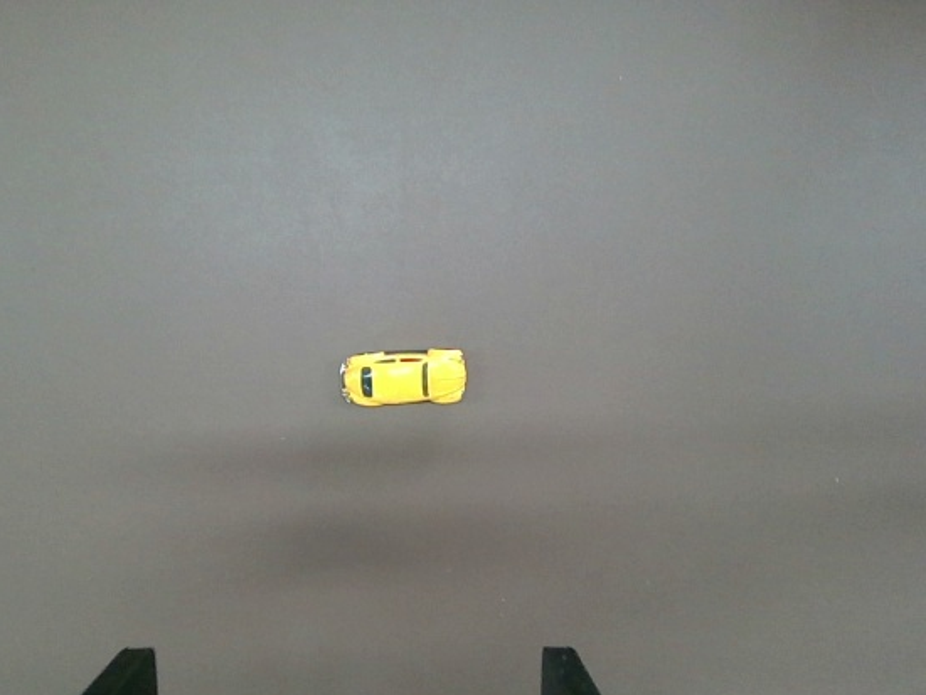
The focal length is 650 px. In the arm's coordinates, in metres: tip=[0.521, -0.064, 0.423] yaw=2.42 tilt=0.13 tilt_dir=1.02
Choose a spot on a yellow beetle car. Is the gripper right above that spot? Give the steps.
Yellow beetle car: pixel (384, 377)
Spot straight below the gripper: (369, 384)
Error right in the image: about 0.013 m
Error up in the image: about 0.005 m
Image right, in the arm's axes = (cos(yaw), sin(yaw)) = (cos(2.42), sin(2.42)) = (-0.751, 0.661)
Image up, in the arm's axes = (-sin(yaw), cos(yaw)) = (-0.661, -0.751)
Move = error right * image right + error up * image up = 0.013 * (-0.751, 0.661) + 0.005 * (-0.661, -0.751) = (-0.013, 0.005) m
Goal = tip + move = (0.521, -0.064) + (-0.013, 0.005) = (0.508, -0.059) m
Length of the move = sqrt((-0.013)^2 + 0.005^2) = 0.014 m
Lined up (within 0.02 m)? 0.014 < 0.02, so yes
